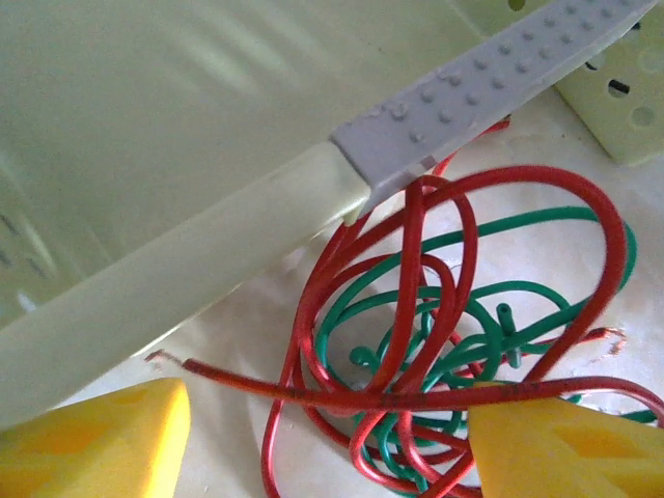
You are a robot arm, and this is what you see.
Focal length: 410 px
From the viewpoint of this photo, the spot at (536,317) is 15.0 centimetres away.
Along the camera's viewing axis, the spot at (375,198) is 6.0 centimetres out.
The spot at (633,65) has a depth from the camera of 15.0 centimetres.
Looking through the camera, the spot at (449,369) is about 12.0 centimetres away.
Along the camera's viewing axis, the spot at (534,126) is 17.6 centimetres out.
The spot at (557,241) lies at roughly 16.1 centimetres from the camera.
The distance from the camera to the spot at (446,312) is 10.0 centimetres.
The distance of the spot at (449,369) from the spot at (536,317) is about 5.2 centimetres.
